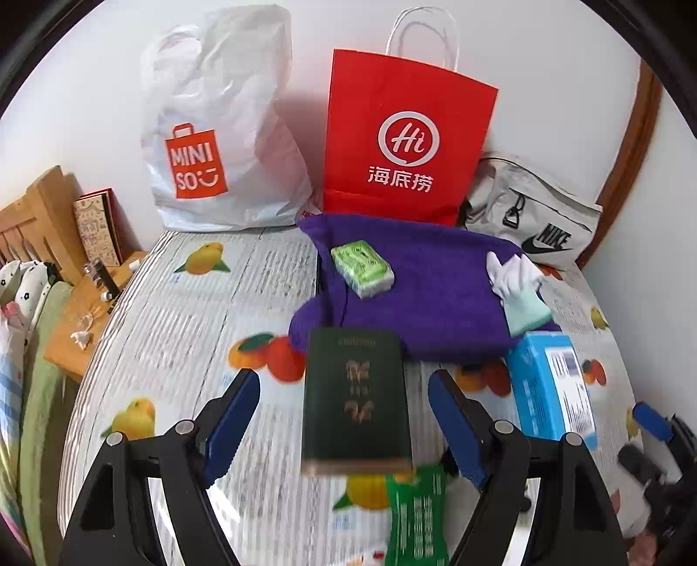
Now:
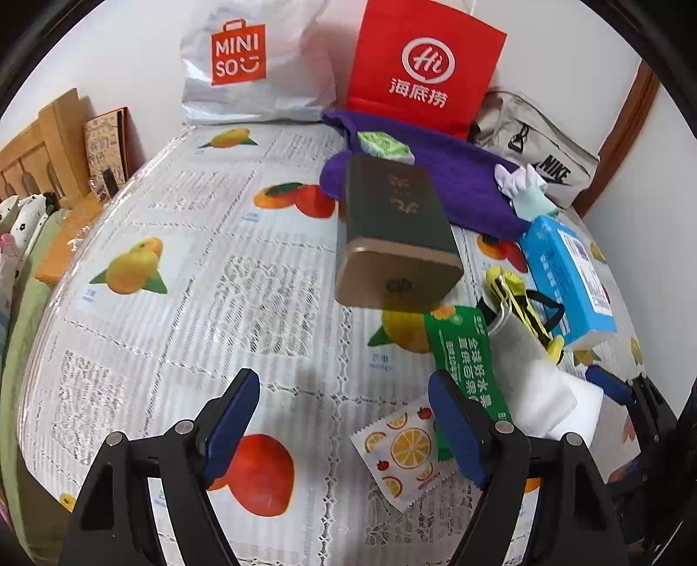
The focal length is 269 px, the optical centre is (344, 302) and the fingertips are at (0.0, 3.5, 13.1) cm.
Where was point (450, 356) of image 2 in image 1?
[403, 518]
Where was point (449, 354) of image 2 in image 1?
[402, 517]
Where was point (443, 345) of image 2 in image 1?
[398, 508]
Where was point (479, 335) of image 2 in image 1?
[435, 494]
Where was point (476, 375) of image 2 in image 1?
[425, 530]
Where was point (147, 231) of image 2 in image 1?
[137, 387]
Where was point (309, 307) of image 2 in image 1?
[283, 479]
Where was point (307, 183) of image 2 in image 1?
[278, 333]
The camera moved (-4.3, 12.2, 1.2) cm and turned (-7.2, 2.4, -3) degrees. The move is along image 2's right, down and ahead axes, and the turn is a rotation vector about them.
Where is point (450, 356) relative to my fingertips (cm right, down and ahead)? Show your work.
Same point in image 1: (403, 518)
Lens distortion: too large to triangulate
Depth ≈ 18.1 cm
Right of the camera ≈ 7.7 cm
Down from the camera ≈ 3.9 cm
Offset = (right, down, depth) - fingertips = (7.7, 3.9, 18.1) - (0.0, 3.5, 13.1) = (7.7, 0.4, 5.0) cm
Between the fingers? no
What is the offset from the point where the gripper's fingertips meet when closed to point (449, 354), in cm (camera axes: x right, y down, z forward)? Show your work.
Same point in image 1: (402, 517)
Lens distortion: too large to triangulate
Depth ≈ 18.2 cm
Right of the camera ≈ 7.6 cm
Down from the camera ≈ 3.7 cm
Offset = (right, down, depth) - fingertips = (7.6, 3.7, 18.2) - (0.0, 3.5, 13.1) = (7.6, 0.2, 5.1) cm
Between the fingers? no
